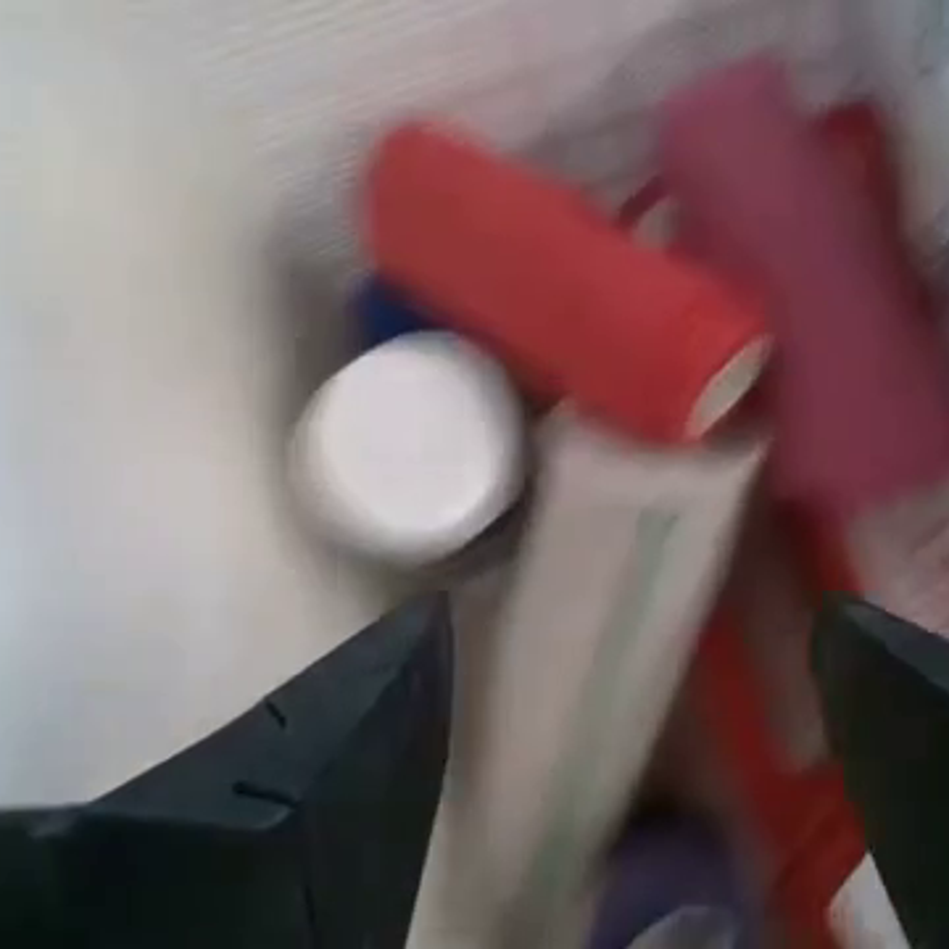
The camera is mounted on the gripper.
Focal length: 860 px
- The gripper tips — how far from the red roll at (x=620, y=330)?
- The gap is 88 mm.
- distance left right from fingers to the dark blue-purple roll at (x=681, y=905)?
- For the dark blue-purple roll at (x=681, y=905): 19 mm to the right.
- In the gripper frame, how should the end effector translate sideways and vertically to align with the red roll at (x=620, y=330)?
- In the end effector's frame, pointing the fingers straight at the red roll at (x=620, y=330) calls for a shift of 2 mm to the right and 22 mm up.
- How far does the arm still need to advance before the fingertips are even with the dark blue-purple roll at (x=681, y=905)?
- Around 61 mm to go.
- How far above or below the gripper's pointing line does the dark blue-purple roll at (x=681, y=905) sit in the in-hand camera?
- Go 112 mm down.
